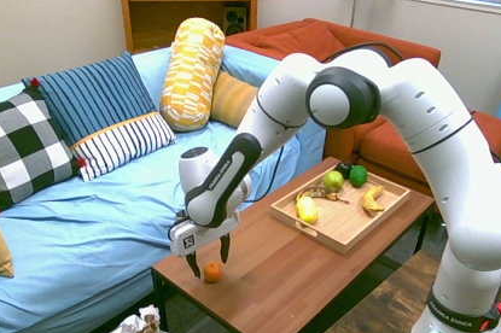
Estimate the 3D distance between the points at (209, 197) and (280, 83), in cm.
27.9
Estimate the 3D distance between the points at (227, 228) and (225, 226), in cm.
1.2
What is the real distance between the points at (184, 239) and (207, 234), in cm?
6.9
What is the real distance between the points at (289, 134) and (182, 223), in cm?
37.9
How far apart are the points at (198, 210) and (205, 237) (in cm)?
20.5
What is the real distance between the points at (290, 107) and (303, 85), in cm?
5.0
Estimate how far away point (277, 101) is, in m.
0.894
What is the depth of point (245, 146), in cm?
93.2
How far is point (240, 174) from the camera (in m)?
0.960
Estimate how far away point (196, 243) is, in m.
1.205
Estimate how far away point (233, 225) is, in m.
1.269
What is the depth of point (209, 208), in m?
1.014
